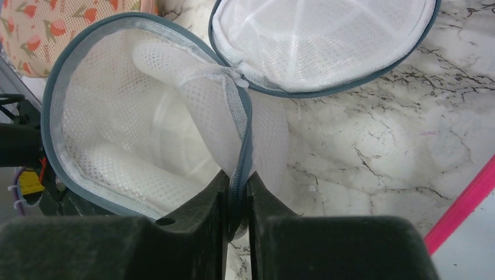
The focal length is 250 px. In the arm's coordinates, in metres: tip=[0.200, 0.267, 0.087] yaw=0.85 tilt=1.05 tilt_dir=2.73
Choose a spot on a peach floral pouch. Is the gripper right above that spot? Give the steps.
Peach floral pouch: at (42, 23)
Spot straight below the gripper: (282, 170)
Gap right in the picture ~ -0.298 m
Gap up in the picture ~ 0.187 m
Picture right, in the arm's axes = (cos(yaw), sin(yaw)) = (cos(0.85), sin(0.85)) = (0.660, 0.751)
Picture up, in the arm's axes = (-sin(yaw), cos(yaw)) = (-0.751, 0.660)
Move = gap right * picture right + gap up * picture up = -0.298 * (0.660, 0.751) + 0.187 * (-0.751, 0.660) = (-0.337, -0.100) m
New position = tip + move = (0.200, 0.267) + (-0.337, -0.100) = (-0.137, 0.167) m
Length of the move = sqrt((-0.337)**2 + (-0.100)**2) = 0.352 m
Lined up (within 0.02 m)? 0.352 >= 0.02, so no
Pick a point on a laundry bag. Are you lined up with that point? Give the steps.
Laundry bag: at (159, 118)
Spot straight below the gripper: (282, 170)
Gap right in the picture ~ -0.060 m
Gap up in the picture ~ 0.038 m
Picture right, in the arm's axes = (cos(yaw), sin(yaw)) = (cos(0.85), sin(0.85)) = (0.660, 0.751)
Picture up, in the arm's axes = (-sin(yaw), cos(yaw)) = (-0.751, 0.660)
Move = gap right * picture right + gap up * picture up = -0.060 * (0.660, 0.751) + 0.038 * (-0.751, 0.660) = (-0.068, -0.020) m
New position = tip + move = (0.200, 0.267) + (-0.068, -0.020) = (0.132, 0.247) m
Length of the move = sqrt((-0.068)**2 + (-0.020)**2) = 0.071 m
Lined up (within 0.02 m)? 0.071 >= 0.02, so no
